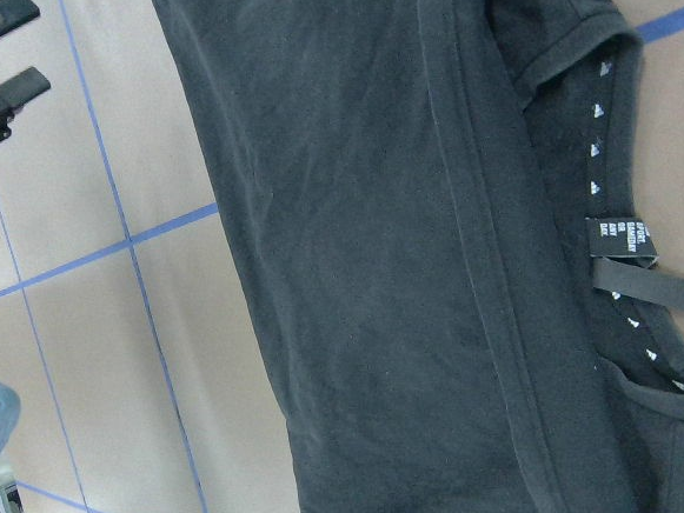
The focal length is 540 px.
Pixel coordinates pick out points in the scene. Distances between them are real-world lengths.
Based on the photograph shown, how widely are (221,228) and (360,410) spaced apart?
0.715ft

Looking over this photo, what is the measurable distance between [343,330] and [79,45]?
1.546 feet

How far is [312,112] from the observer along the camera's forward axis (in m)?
0.416

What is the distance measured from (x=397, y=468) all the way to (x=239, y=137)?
0.997 feet

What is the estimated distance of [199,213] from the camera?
54.6cm

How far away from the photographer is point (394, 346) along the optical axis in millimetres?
408

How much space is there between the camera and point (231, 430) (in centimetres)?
58.8

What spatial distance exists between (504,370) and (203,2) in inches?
15.37

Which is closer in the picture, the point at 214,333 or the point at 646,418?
the point at 646,418

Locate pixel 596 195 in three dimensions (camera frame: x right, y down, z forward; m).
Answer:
(0.139, -0.033, 0.296)

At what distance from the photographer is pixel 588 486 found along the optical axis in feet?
1.049

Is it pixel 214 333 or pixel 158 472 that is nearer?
pixel 214 333

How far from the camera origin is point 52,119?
71.8cm

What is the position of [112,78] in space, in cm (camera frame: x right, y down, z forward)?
(-25.2, -19.6, 60.0)

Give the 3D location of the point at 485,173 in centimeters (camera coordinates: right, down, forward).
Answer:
(8.4, -4.8, 31.6)

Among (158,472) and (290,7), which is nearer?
(290,7)

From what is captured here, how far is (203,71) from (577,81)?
329mm

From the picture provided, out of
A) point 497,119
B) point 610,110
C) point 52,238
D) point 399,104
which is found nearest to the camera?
point 610,110

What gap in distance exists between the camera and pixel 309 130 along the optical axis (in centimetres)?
42.3

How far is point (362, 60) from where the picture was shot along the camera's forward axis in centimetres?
37.8

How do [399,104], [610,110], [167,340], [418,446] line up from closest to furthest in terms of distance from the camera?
[610,110] → [399,104] → [418,446] → [167,340]

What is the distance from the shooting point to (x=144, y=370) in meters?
0.693

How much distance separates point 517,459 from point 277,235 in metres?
0.254
